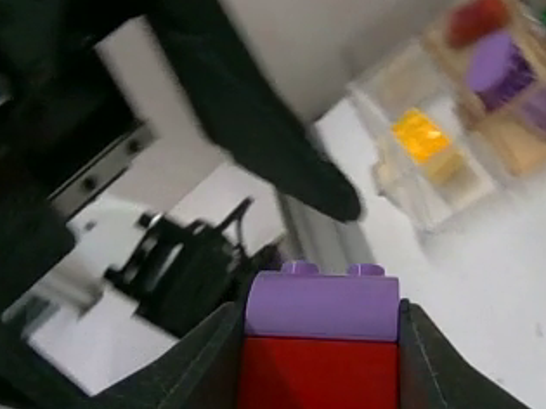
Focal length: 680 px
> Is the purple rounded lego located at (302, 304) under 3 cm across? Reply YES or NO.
YES
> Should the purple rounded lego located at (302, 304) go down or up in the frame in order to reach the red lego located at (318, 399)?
down
